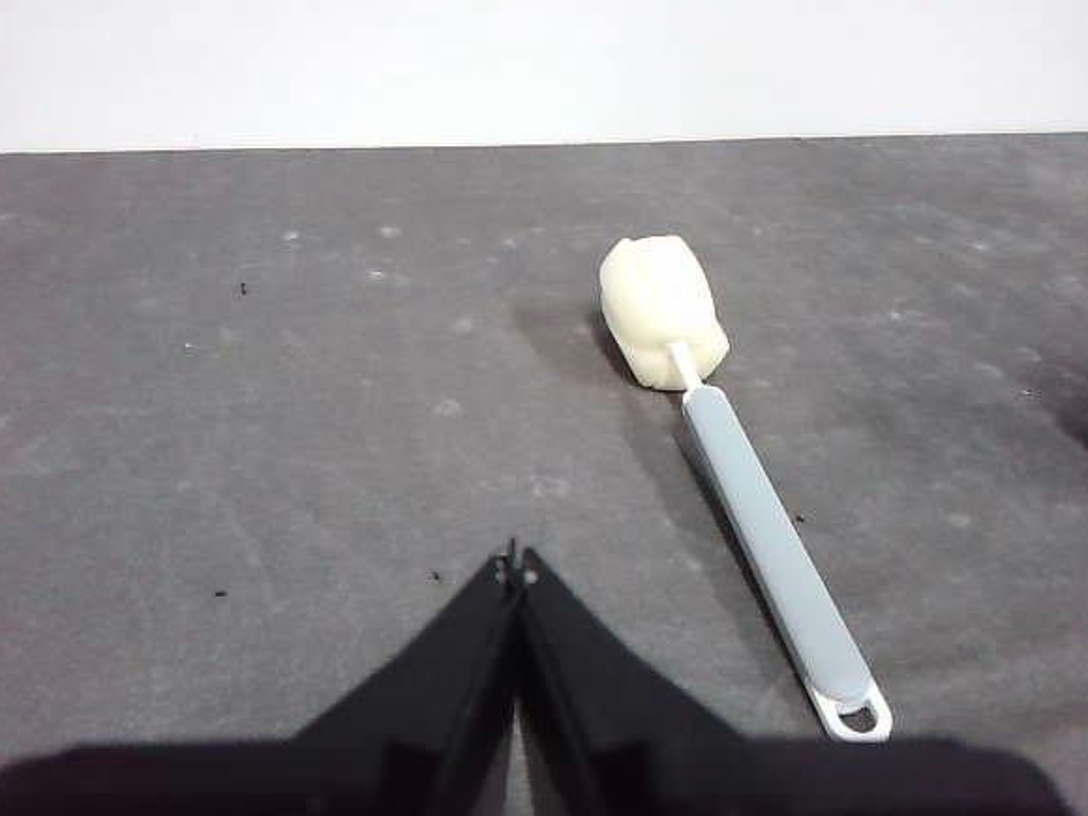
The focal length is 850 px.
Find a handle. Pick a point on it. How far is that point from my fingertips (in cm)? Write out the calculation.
Where the fingertips would meet: pixel (514, 576), depth ≈ 13.3 cm
Handle: pixel (841, 685), depth ≈ 25.6 cm
Ahead = object depth - fingertip depth = 25.6 - 13.3 = 12.3 cm
Right of the fingertips ≈ 9.7 cm
Down from the fingertips ≈ 5.7 cm
Total distance = √(ahead² + right² + down²) = √(12.3² + 9.7² + 5.7²) = 16.7 cm
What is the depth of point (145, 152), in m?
0.69
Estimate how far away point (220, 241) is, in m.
0.55
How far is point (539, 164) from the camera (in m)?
0.72
